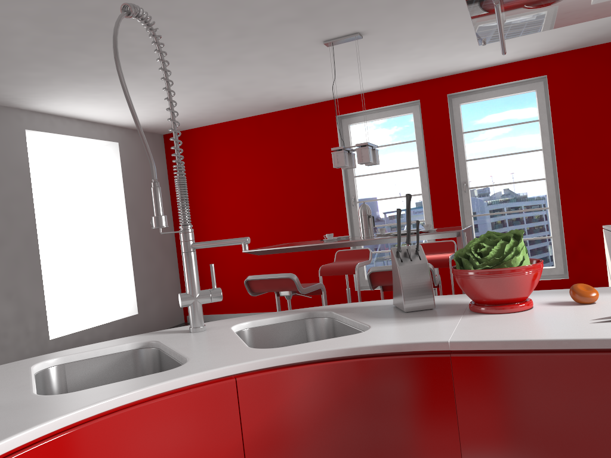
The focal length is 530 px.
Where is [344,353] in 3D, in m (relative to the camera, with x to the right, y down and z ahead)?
(0.09, 0.27, 1.15)

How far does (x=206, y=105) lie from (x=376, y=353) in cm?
517

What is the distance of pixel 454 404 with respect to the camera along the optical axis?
1.11 metres

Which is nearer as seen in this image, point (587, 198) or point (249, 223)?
point (587, 198)

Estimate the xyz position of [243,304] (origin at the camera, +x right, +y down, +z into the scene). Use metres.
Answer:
(-0.81, 0.99, 6.91)

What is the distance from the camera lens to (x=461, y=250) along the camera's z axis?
4.76ft

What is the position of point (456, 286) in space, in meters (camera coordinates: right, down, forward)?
(1.67, 0.64, 5.87)

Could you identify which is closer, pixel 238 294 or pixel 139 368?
pixel 139 368

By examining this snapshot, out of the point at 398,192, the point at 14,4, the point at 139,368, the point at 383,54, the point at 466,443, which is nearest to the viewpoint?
the point at 466,443

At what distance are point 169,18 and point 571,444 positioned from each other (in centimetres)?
335

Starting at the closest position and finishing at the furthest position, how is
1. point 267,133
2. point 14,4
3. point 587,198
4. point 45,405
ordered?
point 45,405 → point 14,4 → point 587,198 → point 267,133

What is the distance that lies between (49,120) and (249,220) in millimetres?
2556

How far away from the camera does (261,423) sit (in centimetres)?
112

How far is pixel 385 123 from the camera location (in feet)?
20.4

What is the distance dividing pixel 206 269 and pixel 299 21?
410 cm

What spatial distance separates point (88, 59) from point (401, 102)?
337 cm

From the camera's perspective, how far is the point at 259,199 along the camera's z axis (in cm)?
675

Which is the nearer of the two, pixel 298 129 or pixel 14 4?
pixel 14 4

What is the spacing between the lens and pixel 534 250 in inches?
223

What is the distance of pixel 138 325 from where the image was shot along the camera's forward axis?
6437 mm

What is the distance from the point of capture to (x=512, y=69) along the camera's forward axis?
5536 mm

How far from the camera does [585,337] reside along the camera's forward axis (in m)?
1.01

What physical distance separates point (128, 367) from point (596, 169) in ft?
17.1
